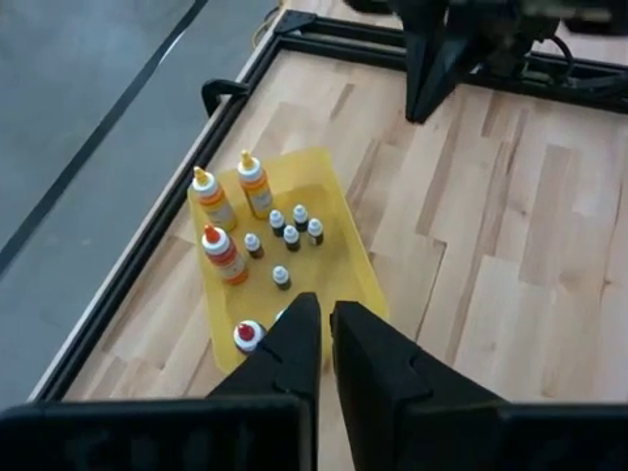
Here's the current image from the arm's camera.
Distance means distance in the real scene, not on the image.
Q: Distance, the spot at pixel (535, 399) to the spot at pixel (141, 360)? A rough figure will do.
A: Approximately 44 cm
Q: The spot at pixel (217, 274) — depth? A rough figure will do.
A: Approximately 53 cm
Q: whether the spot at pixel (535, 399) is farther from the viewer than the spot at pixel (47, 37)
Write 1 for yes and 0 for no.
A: 0
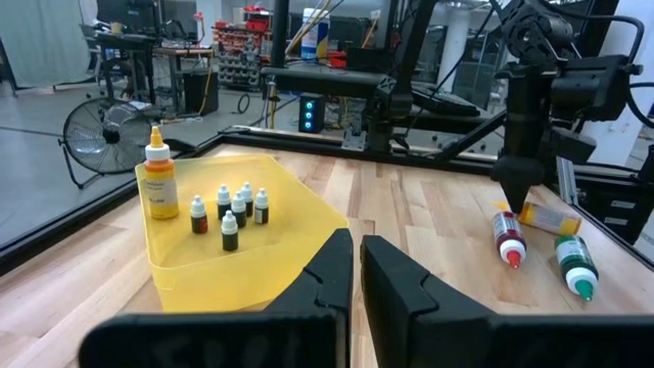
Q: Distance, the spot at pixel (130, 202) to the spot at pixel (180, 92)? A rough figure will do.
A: Approximately 398 cm
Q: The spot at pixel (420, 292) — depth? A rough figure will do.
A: Approximately 7 cm
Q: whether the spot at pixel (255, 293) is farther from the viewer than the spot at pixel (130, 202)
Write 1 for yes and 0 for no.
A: 0
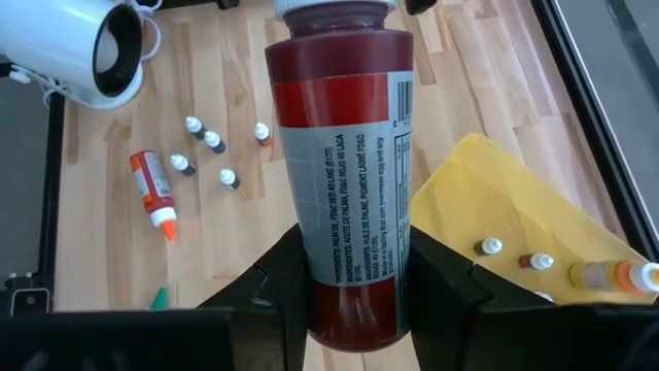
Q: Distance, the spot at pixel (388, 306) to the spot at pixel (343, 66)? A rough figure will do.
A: Approximately 6 cm
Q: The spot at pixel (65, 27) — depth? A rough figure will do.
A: Approximately 34 cm
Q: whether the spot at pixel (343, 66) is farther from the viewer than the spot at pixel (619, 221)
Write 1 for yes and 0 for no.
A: 0
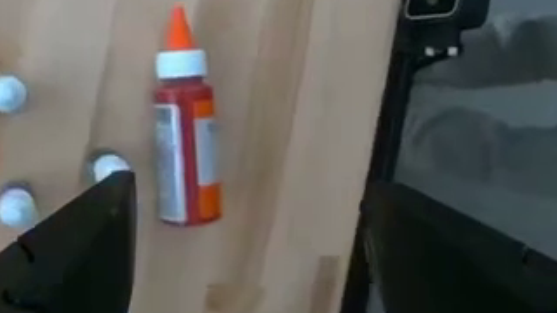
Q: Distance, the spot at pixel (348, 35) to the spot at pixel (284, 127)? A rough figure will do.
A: Approximately 8 cm
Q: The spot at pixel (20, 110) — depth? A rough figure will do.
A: Approximately 29 cm
